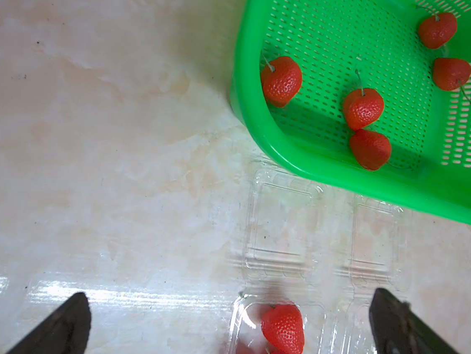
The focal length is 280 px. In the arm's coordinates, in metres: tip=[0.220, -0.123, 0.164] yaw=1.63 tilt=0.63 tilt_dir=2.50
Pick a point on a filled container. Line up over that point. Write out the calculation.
Filled container: pixel (234, 332)
Going straight down, the gripper lands at: (149, 210)
Gap right in the picture ≈ 0.077 m
Gap up in the picture ≈ -0.116 m
Picture right, in the arm's axes = (cos(yaw), sin(yaw)) = (cos(1.63), sin(1.63)) = (-0.059, 0.998)
Picture up, in the arm's axes = (-sin(yaw), cos(yaw)) = (-0.998, -0.059)
Move = gap right × picture right + gap up × picture up = 0.077 × (-0.059, 0.998) + (-0.116) × (-0.998, -0.059) = (0.111, 0.084) m
New position = tip + move = (0.220, -0.123) + (0.111, 0.084) = (0.331, -0.039) m
Distance to move = √(0.111² + 0.084²) = 0.139 m
Lined up to begin with (within 0.02 m)? 0.139 ≥ 0.02, so no
